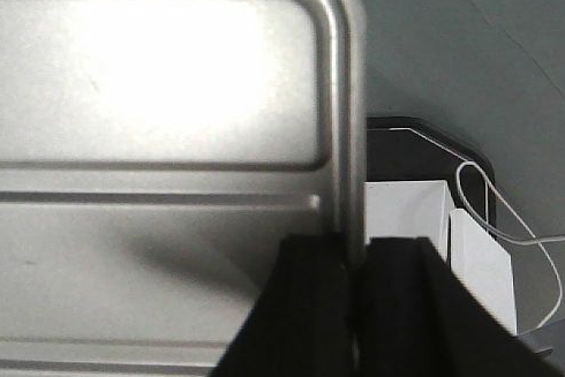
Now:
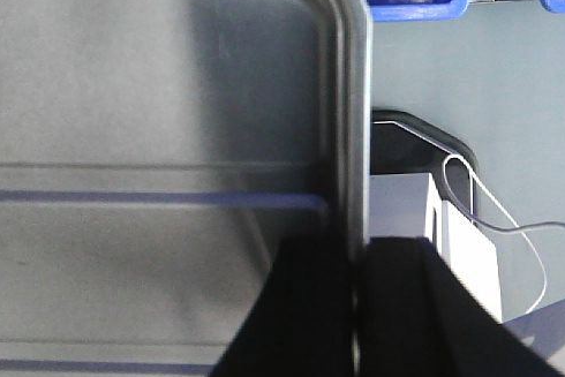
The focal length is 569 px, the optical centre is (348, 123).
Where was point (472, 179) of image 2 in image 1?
[487, 187]
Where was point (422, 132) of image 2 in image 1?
[437, 138]
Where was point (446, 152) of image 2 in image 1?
[461, 159]
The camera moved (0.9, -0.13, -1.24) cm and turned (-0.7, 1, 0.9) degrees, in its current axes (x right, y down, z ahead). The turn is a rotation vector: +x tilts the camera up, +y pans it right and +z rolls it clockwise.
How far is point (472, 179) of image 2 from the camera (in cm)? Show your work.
Match in image 1: (487, 187)
Lens distortion: small
Without the rotation = (487, 187) rotated by (0.7, -1, -0.9) degrees = (477, 178)
Disparity in x = 477 − 472 = 5 px, too small to triangulate
Depth by eye ≈ 101.2 cm
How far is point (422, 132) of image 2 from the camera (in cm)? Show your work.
Match in image 1: (437, 138)
Lens distortion: small
Without the rotation = (437, 138) rotated by (0.7, -1, -0.9) degrees = (427, 130)
Disparity in x = 427 − 422 = 5 px, too small to triangulate
Depth by eye ≈ 100.1 cm
